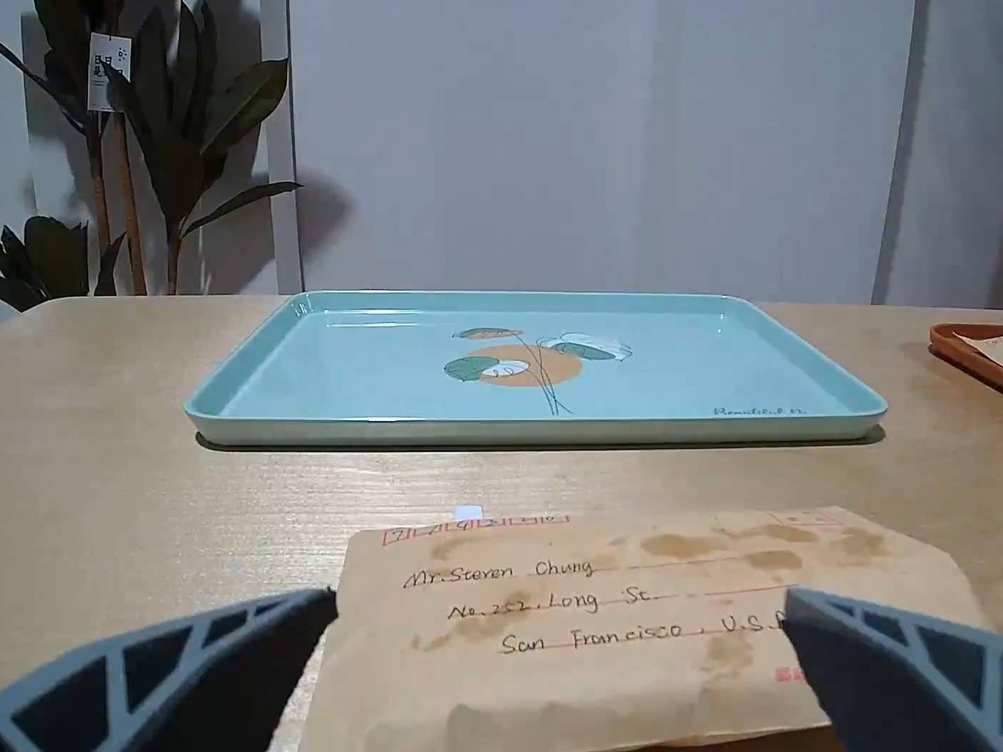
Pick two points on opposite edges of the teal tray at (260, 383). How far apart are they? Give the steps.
Physical size ≈ 34.5 cm
Opposite edges: (215, 370), (844, 368)
Size in pixels = √((844 − 215)² + (370 − 368)²) = 629 px
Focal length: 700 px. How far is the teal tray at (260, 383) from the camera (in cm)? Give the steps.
Depth = focal length × physical size ÷ size in pixels = 700 × 34.5 ÷ 629 = 38.4 cm
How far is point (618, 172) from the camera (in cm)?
157.2
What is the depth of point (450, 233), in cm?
158.3
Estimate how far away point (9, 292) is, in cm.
99.4
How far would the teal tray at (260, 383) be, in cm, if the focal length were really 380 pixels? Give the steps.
Depth = focal length × physical size ÷ size in pixels = 380 × 34.5 ÷ 629 = 20.8 cm
